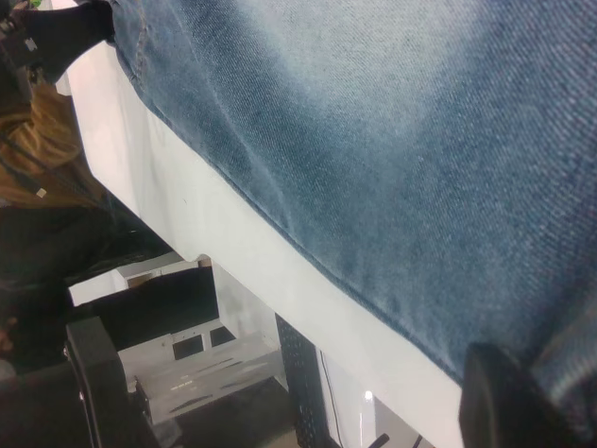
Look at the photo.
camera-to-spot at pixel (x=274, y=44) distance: 0.236 meters
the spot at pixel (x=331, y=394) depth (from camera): 1.133 meters
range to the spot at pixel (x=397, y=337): 0.240 meters
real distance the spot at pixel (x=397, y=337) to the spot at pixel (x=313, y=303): 0.066 meters
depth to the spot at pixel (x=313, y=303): 0.297 meters
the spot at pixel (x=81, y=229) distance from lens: 1.922 meters
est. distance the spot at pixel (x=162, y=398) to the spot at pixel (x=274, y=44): 1.148 meters
